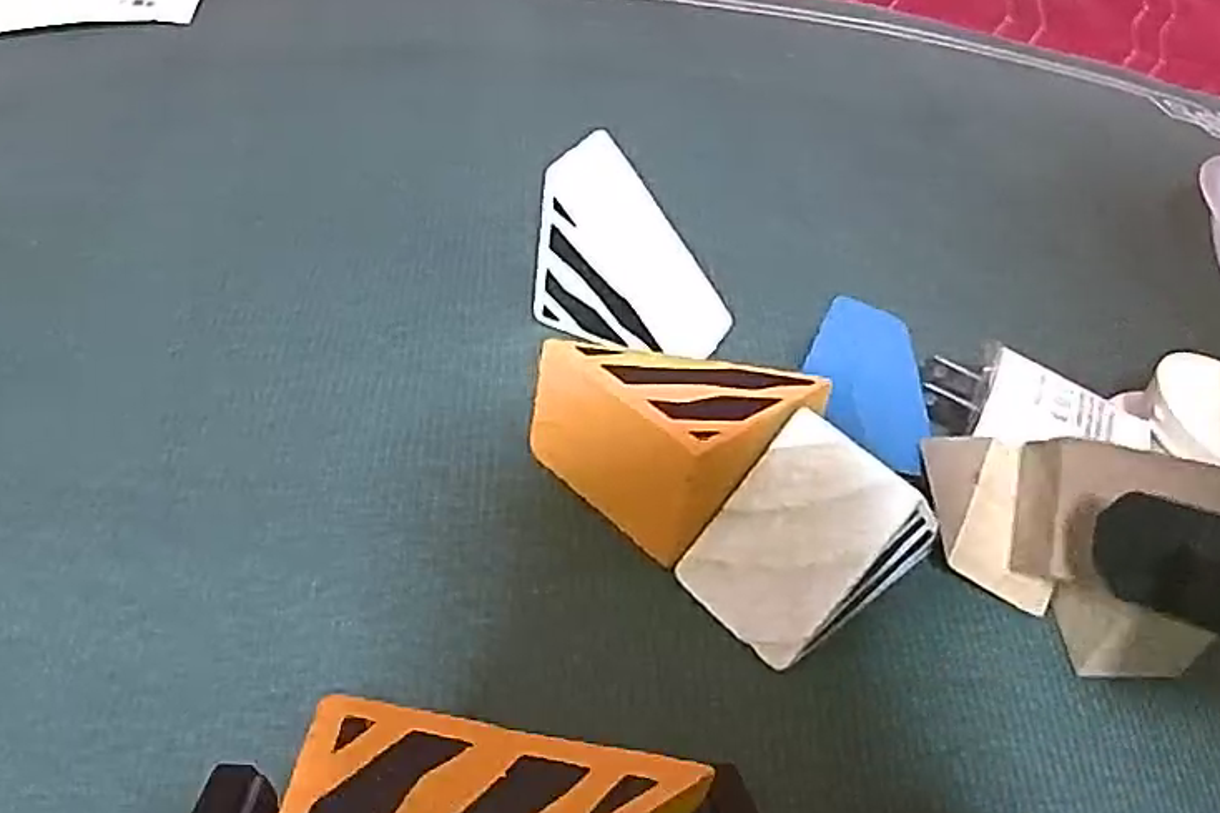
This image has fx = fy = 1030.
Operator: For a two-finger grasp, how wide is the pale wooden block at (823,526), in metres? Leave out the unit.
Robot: 0.032
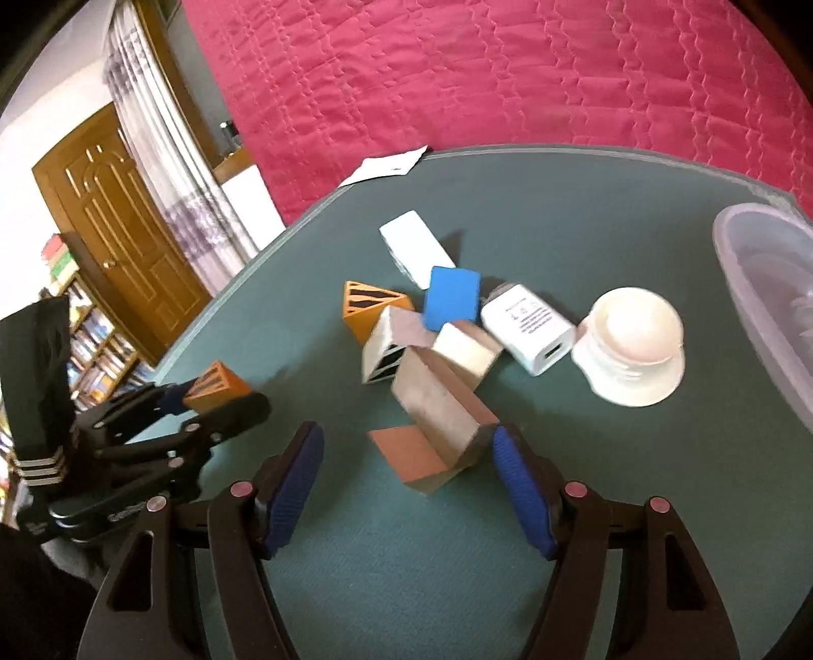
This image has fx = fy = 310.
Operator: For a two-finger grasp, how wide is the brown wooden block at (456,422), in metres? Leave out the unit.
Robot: 0.028
